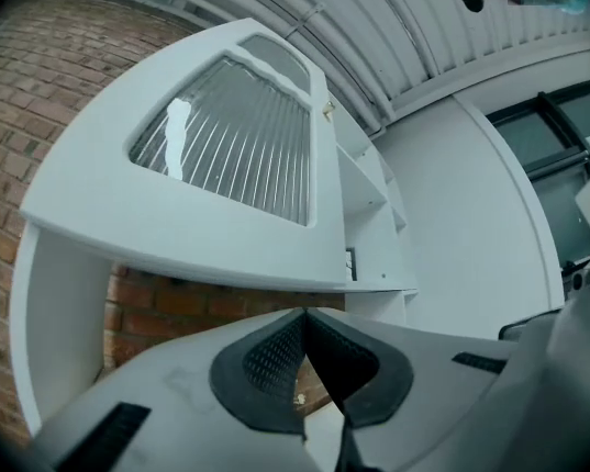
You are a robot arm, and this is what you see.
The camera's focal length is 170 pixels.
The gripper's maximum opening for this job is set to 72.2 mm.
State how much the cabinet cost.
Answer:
Can't tell from the photo.
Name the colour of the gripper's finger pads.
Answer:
Black.
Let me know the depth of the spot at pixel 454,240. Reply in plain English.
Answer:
I'd say 739 millimeters.
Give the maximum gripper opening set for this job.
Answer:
72.2 mm.
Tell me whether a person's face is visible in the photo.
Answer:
No, there is no person's face visible.
